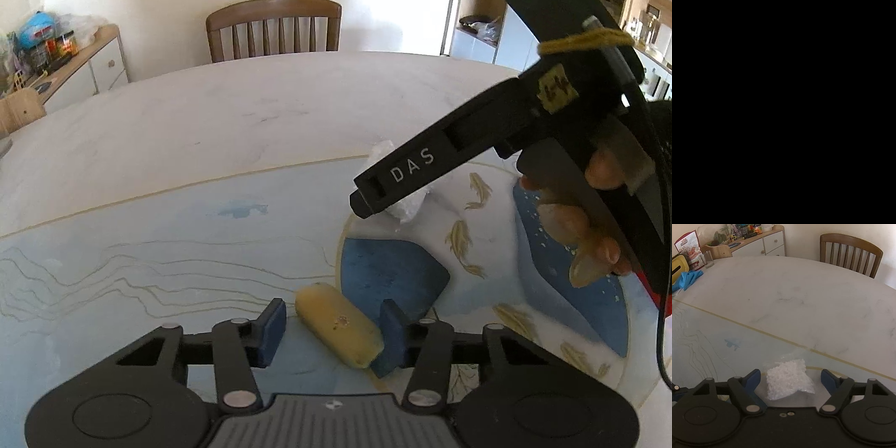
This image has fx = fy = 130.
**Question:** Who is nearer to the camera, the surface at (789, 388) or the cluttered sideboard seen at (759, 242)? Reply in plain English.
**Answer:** Looking at the surface at (789, 388) and the cluttered sideboard seen at (759, 242), what sits nearer the lens is the surface at (789, 388).

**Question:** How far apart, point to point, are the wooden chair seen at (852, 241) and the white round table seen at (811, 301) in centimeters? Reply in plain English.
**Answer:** Taking depth into account, the wooden chair seen at (852, 241) and the white round table seen at (811, 301) are 78.6 centimetres apart.

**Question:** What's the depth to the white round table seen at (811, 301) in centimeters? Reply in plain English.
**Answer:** In this image, the depth of the white round table seen at (811, 301) is roughly 24.0 centimetres.

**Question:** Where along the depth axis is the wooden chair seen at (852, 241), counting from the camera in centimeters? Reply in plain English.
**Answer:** Looking through the camera, the wooden chair seen at (852, 241) is about 59.4 centimetres away.

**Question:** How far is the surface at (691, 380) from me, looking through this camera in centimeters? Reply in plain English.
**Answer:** Along the camera's viewing axis, the surface at (691, 380) is 16.9 centimetres out.

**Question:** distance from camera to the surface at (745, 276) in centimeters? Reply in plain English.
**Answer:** Measured from the camera, the surface at (745, 276) is 33.1 centimetres away.

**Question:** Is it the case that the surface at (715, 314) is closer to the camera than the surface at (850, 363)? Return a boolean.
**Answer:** false

